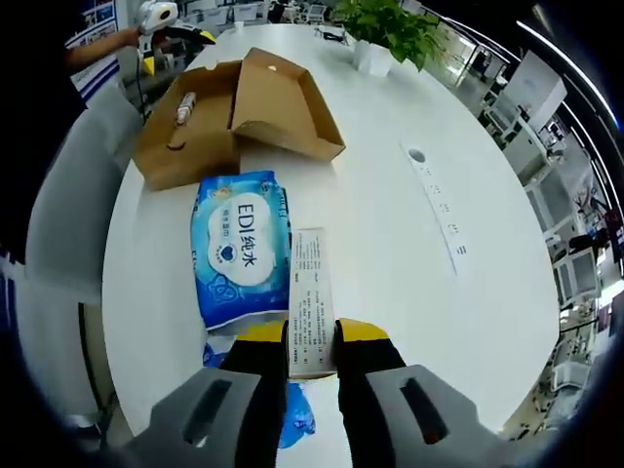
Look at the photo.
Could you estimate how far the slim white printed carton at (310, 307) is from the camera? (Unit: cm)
Somewhere near 11.9 cm.
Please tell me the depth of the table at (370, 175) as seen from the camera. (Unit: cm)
It's 32.7 cm away.
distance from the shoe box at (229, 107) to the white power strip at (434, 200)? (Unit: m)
Roughly 0.458 m.
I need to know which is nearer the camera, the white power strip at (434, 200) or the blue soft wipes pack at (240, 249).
The nearer one is the blue soft wipes pack.
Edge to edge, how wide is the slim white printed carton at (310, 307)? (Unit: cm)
2.6 cm or so.
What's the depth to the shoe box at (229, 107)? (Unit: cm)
It's about 36.5 cm away.
